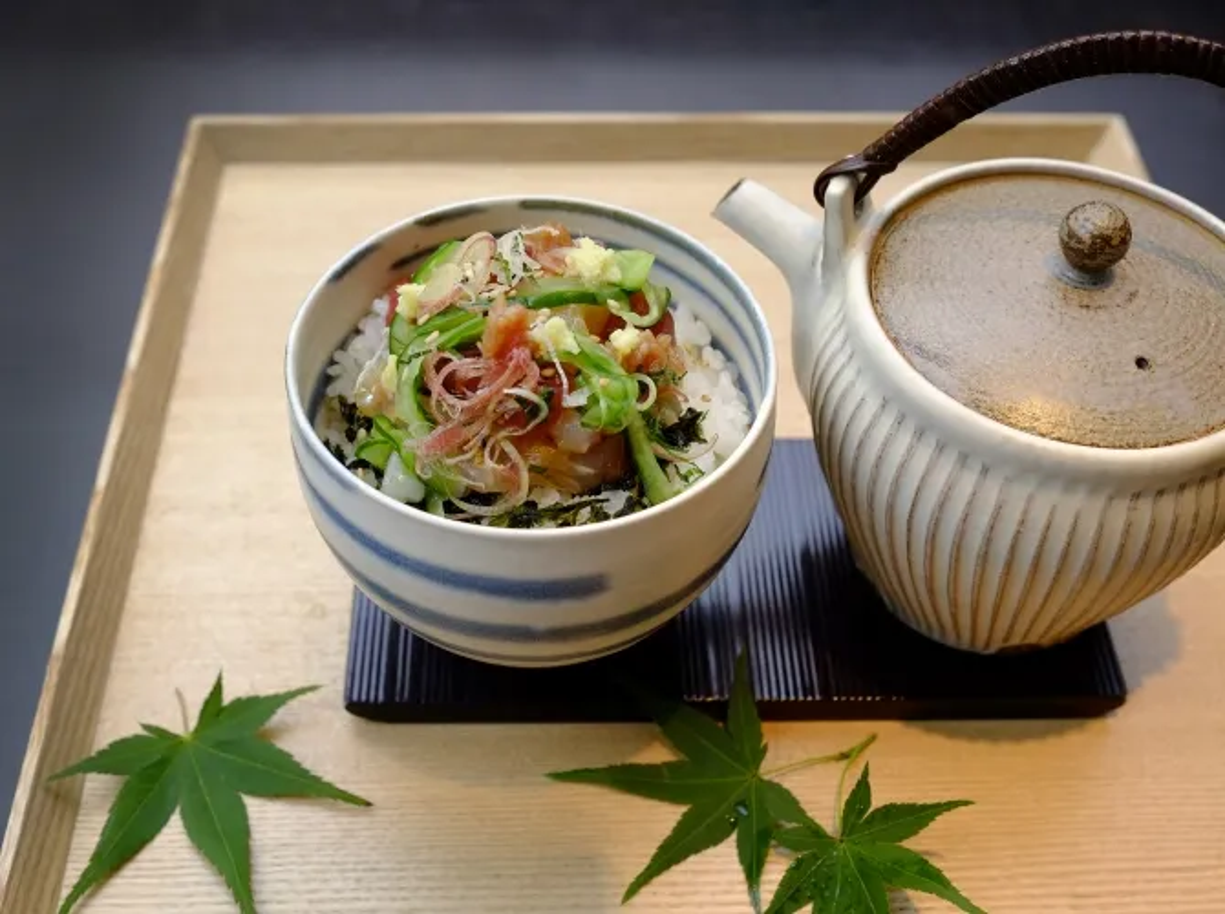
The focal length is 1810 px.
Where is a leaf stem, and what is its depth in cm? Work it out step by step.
Location: (841, 779)
Edges: (834, 832), (871, 733)
Size in the image = √((871 − 834)² + (832 − 733)²) = 106 px
True size ≈ 2.6 cm
Distance = focal length × true size / size in the image = 1810 × 2.6 / 106 = 44.4 cm
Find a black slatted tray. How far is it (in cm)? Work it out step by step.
Location: (783, 642)
Edges: (350, 658), (1107, 631)
Size in the image = √((1107 − 350)² + (658 − 631)²) = 757 px
True size ≈ 19.2 cm
Distance = focal length × true size / size in the image = 1810 × 19.2 / 757 = 45.9 cm
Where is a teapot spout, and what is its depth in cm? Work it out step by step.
Location: (772, 229)
Edges: (728, 191), (816, 265)
Size in the image = √((816 − 728)² + (265 − 191)²) = 115 px
True size ≈ 2.9 cm
Distance = focal length × true size / size in the image = 1810 × 2.9 / 115 = 45.6 cm
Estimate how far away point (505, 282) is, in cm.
43.3
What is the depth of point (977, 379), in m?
0.405
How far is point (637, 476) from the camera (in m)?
0.424
